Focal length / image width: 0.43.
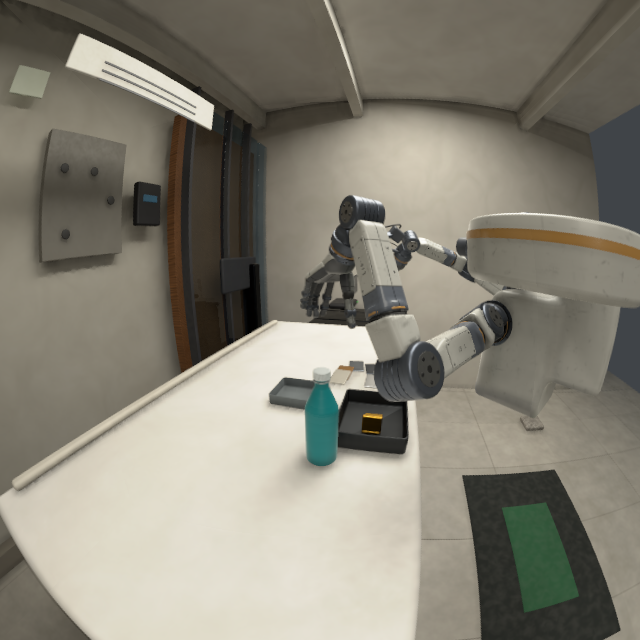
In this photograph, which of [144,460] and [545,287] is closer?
[545,287]

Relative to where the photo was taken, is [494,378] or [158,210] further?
[158,210]

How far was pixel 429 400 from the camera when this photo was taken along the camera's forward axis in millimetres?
2505

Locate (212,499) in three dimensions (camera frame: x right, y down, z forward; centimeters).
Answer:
(-20.8, 34.8, 43.1)

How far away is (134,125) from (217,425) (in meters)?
2.048

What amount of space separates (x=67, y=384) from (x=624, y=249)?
2057mm

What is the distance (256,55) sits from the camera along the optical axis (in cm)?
145.5

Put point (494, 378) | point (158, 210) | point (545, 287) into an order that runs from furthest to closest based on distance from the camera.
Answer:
1. point (158, 210)
2. point (494, 378)
3. point (545, 287)

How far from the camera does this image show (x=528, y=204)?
2.066m

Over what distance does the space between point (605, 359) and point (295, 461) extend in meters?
0.696

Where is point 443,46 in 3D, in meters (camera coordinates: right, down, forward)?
(0.929, -2.057, 1.197)

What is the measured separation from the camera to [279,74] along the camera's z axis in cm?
177.3

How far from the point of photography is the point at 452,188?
2265 millimetres

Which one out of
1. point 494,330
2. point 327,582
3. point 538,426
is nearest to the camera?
point 327,582

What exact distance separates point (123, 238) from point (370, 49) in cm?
231.4

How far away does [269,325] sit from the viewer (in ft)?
5.346

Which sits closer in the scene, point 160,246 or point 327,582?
point 327,582

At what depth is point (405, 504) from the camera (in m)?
0.426

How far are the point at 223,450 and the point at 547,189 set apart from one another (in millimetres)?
3360

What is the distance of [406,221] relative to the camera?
2468 mm

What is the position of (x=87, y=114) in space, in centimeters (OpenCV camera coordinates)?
(-141.6, -125.2, 91.5)

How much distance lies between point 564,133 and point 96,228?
4304mm

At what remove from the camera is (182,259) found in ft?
5.801
